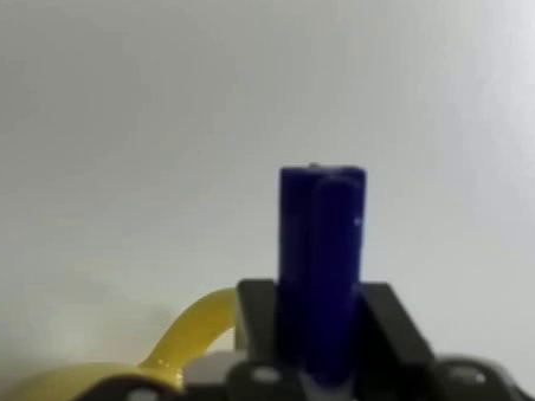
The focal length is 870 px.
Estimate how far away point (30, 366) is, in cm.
28.6
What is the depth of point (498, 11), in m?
0.368
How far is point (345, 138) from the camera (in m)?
0.337
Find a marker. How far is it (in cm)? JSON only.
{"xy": [321, 248], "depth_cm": 14.8}
